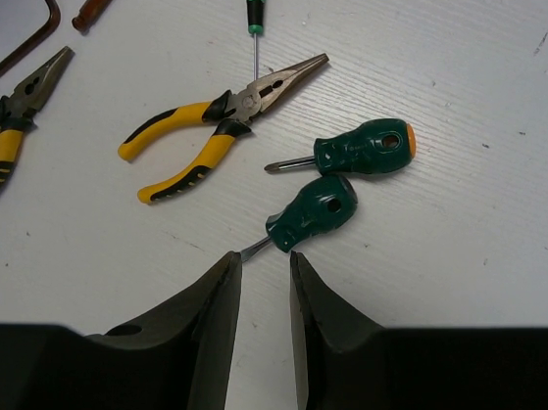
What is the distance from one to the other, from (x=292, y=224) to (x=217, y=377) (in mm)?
148

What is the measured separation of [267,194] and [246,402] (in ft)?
0.505

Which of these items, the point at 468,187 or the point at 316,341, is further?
the point at 468,187

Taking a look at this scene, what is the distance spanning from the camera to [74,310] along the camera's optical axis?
12.17 inches

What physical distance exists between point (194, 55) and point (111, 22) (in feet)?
0.251

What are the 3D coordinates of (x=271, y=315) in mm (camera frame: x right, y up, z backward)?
(-2, -79, -272)

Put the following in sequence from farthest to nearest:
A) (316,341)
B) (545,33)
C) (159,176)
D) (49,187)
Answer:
(49,187)
(159,176)
(545,33)
(316,341)

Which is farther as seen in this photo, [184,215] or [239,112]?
[184,215]

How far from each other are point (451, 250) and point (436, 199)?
35 millimetres

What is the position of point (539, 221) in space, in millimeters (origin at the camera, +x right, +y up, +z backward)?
(165, -10, -233)

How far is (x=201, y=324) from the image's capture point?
8.1 cm

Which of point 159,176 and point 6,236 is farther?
point 6,236

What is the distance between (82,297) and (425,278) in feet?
0.860

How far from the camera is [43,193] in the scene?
1.036 ft

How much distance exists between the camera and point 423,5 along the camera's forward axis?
249mm

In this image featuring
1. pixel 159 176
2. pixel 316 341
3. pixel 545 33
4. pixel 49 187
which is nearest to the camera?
pixel 316 341

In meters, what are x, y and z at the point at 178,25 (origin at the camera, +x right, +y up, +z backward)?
(-0.070, 0.133, -0.288)

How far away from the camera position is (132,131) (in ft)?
0.973

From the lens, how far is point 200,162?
0.887ft

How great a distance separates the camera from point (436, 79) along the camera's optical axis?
0.247 m

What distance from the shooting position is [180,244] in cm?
28.7

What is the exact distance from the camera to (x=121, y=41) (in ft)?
0.982

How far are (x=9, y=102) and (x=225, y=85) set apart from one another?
7.10 inches
